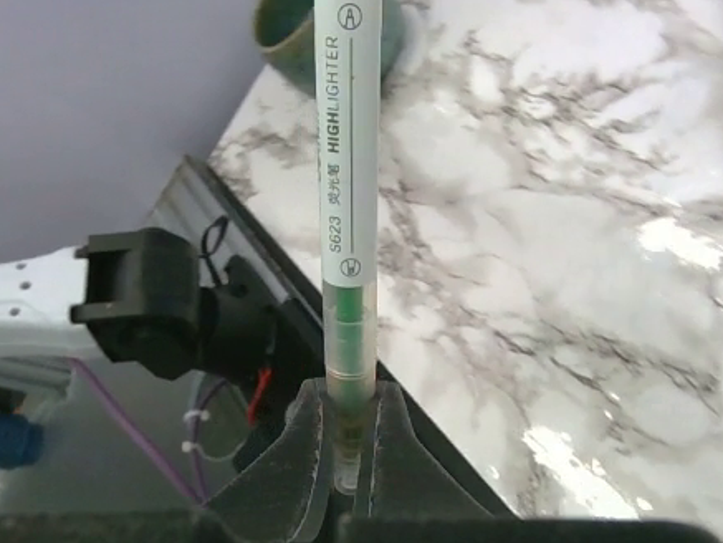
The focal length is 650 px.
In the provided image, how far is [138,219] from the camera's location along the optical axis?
74.2 cm

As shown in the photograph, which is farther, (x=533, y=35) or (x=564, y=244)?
(x=533, y=35)

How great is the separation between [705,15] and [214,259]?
1.443ft

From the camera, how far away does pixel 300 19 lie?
547 millimetres

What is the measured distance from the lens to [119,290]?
0.417 meters

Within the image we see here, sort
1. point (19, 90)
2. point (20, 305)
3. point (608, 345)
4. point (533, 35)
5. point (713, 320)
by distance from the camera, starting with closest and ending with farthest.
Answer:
point (713, 320), point (608, 345), point (20, 305), point (533, 35), point (19, 90)

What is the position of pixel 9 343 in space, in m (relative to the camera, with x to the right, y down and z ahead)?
(-0.225, 0.046, 0.418)

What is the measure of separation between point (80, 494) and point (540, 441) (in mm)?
521

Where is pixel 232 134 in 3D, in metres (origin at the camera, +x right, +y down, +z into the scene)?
(-0.131, -0.138, 0.675)

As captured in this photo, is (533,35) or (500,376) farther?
(533,35)

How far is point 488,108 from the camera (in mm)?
443

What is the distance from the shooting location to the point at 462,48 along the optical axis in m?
0.479

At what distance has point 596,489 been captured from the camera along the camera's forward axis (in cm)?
30.9

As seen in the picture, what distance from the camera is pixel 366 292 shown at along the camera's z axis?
117 mm

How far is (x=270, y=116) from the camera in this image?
634 mm

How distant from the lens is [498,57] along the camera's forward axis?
1.479 ft

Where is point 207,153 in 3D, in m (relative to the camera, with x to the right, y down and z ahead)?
(-0.171, -0.131, 0.741)

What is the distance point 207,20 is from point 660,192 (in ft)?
1.631

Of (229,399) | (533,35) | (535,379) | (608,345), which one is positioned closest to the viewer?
(608,345)

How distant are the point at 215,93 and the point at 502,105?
37.7 centimetres

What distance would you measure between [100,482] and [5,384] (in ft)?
0.577

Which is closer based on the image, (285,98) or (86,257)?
(86,257)

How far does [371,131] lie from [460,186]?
1.115 feet
